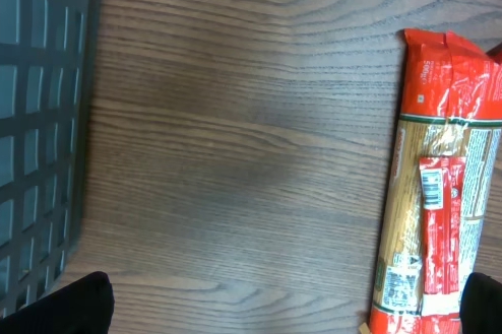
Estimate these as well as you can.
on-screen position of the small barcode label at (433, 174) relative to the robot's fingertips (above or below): Above.
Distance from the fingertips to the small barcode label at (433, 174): 203 millimeters.
